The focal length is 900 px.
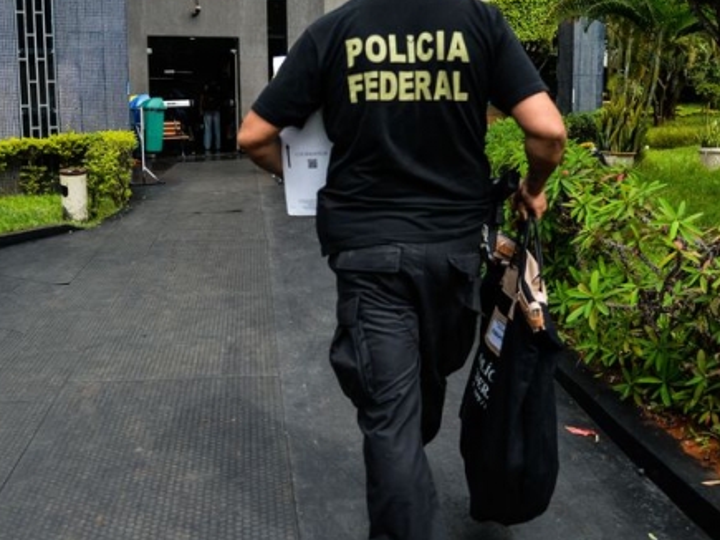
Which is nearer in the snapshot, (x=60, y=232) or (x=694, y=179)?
(x=60, y=232)

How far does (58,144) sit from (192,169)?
5.06m

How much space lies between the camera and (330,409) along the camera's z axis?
14.9 feet

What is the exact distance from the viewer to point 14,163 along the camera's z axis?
12433mm

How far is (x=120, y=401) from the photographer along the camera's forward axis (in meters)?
4.61

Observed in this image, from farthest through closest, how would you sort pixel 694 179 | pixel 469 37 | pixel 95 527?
pixel 694 179
pixel 95 527
pixel 469 37

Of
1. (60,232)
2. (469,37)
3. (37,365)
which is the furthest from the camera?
(60,232)

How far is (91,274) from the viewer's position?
7686mm

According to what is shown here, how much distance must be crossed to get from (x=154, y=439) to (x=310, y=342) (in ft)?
5.71

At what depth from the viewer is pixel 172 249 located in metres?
8.83

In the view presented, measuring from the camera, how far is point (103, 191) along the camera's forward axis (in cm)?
1098

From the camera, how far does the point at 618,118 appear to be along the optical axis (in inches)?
530

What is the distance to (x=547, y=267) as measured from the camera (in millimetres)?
5674

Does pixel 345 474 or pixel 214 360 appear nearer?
pixel 345 474

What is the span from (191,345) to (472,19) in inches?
136

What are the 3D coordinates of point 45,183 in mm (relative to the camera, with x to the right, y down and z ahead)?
(-4485, -1238, 12661)

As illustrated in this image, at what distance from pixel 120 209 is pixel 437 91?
30.7ft

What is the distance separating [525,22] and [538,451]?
68.7 ft

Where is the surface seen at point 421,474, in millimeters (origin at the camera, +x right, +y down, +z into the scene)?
(180, 604, 2703)

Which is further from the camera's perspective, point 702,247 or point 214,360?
point 214,360

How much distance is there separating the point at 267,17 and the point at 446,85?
61.1ft

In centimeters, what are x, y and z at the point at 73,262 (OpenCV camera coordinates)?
(-262, -7, 816)

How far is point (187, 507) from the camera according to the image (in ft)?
11.4
